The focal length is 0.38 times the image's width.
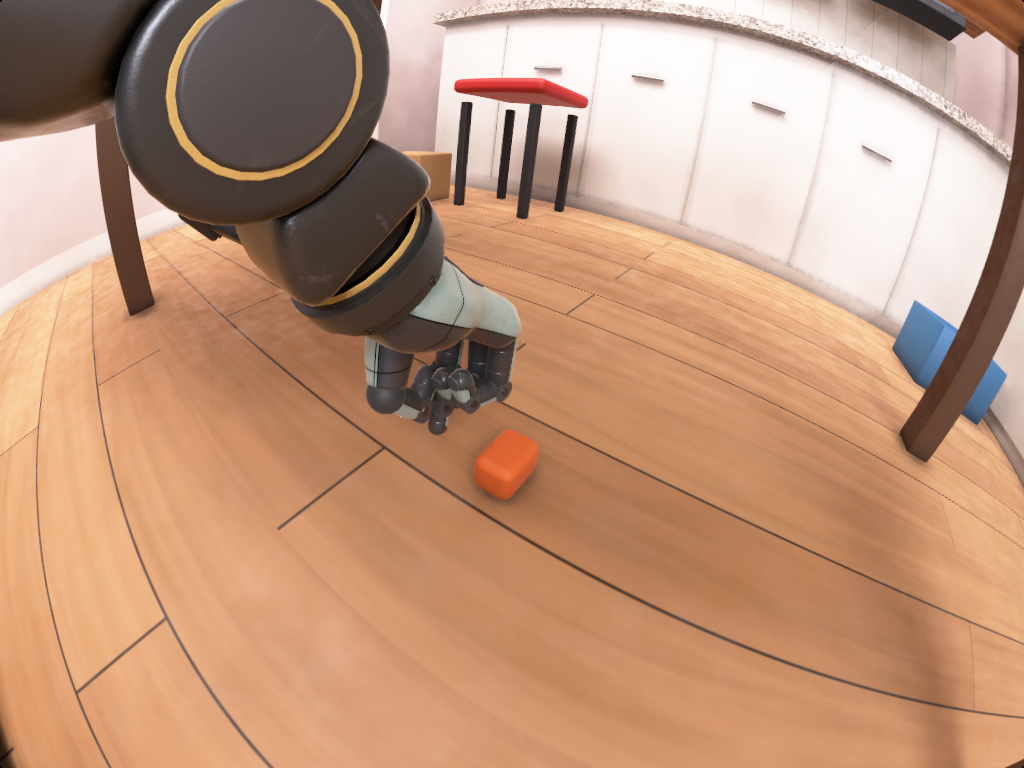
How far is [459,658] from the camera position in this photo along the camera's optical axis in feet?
0.625

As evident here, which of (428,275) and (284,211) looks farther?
(428,275)

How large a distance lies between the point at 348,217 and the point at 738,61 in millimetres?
1508

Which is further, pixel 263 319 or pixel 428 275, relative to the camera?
pixel 263 319

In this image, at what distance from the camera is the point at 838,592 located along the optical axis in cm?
22.0

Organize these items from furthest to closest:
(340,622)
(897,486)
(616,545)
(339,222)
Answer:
(897,486)
(616,545)
(340,622)
(339,222)

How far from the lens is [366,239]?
0.101m

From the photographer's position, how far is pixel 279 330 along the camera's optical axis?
464 millimetres

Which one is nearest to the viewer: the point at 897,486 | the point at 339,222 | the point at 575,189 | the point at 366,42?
the point at 366,42

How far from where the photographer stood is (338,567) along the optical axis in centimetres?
22.7

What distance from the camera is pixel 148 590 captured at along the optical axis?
6.46 inches

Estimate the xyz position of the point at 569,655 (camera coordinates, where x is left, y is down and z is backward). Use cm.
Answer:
(-3.6, 17.0, -19.8)

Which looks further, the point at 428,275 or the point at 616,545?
the point at 616,545

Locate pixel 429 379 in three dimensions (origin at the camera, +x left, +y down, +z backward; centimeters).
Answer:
(5.2, -0.3, -23.8)

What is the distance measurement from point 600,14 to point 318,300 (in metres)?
1.661

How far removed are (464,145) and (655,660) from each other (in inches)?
52.82

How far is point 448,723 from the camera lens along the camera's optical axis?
15.5 centimetres

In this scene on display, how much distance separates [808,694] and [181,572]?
1.547 ft

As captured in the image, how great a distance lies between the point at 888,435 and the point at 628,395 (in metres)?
0.499

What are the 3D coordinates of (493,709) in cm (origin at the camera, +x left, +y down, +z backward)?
(1.1, 18.7, -16.6)

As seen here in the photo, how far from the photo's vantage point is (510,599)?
22.8 cm

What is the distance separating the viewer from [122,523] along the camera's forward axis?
195 millimetres

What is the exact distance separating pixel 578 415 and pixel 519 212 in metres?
0.916
